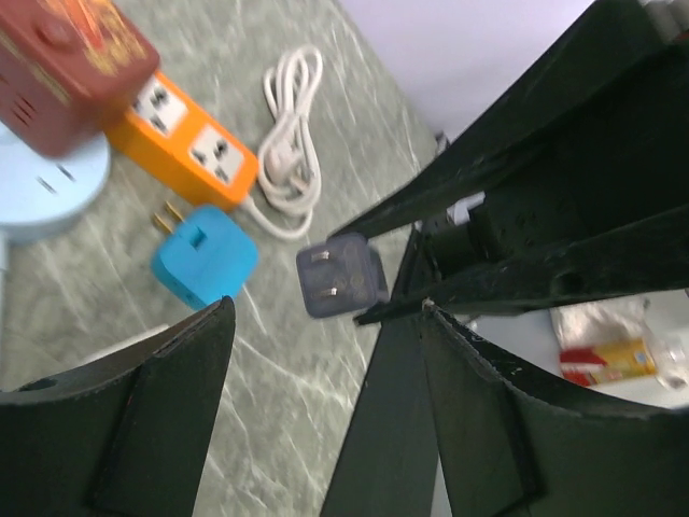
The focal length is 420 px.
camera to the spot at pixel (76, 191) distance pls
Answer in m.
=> 0.215 meters
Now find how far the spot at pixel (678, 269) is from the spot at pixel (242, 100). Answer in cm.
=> 35.6 centimeters
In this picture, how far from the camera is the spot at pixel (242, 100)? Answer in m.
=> 0.378 meters
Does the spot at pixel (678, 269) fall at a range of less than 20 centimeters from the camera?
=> Yes
